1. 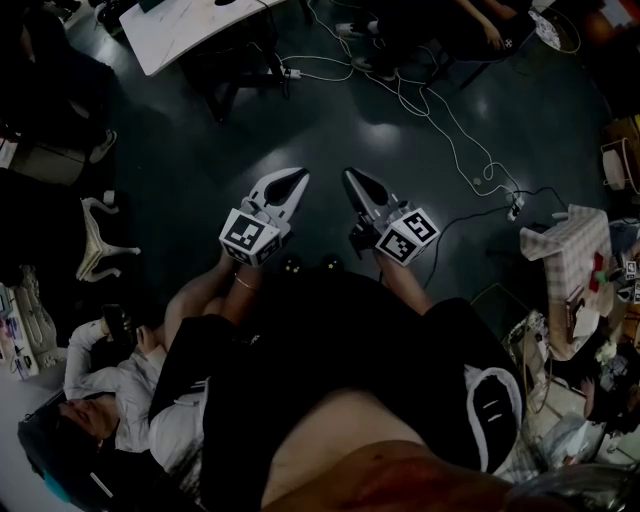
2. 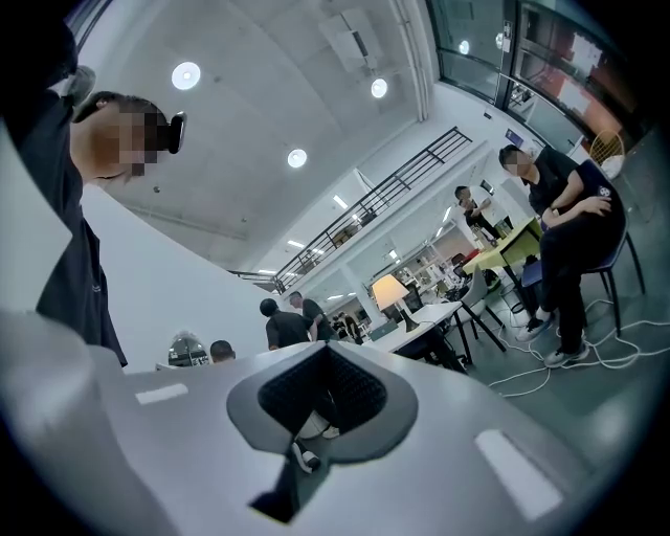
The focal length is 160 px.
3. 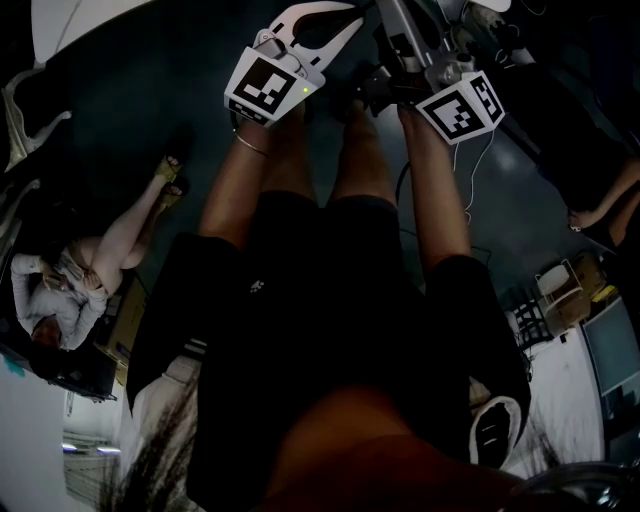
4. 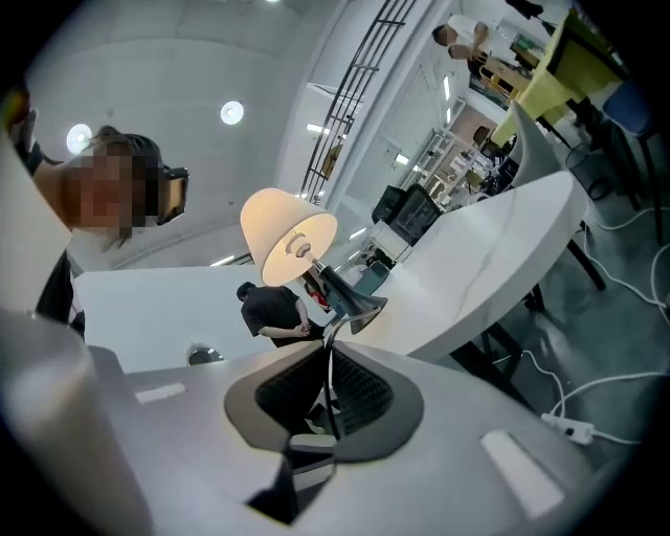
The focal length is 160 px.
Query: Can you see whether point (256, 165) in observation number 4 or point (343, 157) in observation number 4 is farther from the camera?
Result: Looks like point (256, 165) in observation number 4.
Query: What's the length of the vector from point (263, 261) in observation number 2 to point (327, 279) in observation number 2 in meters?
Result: I'd say 3.57 m.
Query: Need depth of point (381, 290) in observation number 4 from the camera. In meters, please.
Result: I'd estimate 0.48 m.
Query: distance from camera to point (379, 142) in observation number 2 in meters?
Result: Approximately 4.24 m.
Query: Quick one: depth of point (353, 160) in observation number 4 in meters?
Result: I'd estimate 2.77 m.
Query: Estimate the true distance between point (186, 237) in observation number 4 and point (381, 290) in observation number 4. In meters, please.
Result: Just about 6.53 m.
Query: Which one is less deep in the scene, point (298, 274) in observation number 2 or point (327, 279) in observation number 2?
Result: Looks like point (327, 279) in observation number 2.
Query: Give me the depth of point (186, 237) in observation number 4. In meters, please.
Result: Looks like 4.32 m.
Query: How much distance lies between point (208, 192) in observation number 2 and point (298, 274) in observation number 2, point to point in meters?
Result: Roughly 3.96 m in a straight line.
